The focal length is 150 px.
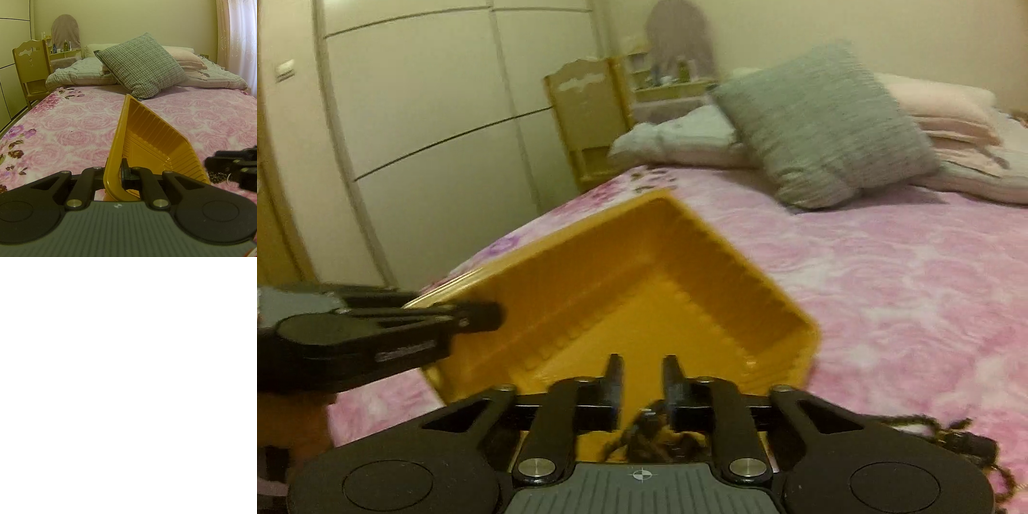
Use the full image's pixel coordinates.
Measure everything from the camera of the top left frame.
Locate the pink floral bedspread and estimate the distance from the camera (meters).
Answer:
[62, 128], 0.474 meters

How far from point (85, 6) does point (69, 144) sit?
2.082 metres

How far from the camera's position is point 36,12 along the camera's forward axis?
1.361 m

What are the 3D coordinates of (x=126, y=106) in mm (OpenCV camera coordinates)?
(-3, -42, 271)

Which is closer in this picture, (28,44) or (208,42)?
(28,44)

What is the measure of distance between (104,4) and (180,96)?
1776 mm

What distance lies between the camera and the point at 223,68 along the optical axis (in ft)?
5.275

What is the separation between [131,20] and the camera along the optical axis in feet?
5.350

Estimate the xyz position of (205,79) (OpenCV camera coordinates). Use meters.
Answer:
(0.550, -0.341, 0.905)

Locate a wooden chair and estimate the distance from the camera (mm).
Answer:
(31, 65), 1026 mm

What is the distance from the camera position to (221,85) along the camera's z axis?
93.2cm

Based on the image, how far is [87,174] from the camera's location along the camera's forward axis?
90 mm

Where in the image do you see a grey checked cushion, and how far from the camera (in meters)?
(141, 65), 0.713 meters

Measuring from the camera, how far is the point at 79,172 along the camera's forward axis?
0.310 meters

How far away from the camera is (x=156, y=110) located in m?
0.615

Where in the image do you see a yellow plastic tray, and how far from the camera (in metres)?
(153,138), 0.361 metres

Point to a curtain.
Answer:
[256, 39]

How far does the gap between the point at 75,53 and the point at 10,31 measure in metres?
1.014

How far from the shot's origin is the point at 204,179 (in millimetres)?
245

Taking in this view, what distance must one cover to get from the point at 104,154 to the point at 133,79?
0.473m

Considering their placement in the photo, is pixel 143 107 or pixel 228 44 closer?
pixel 143 107

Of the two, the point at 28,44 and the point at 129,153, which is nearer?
the point at 129,153
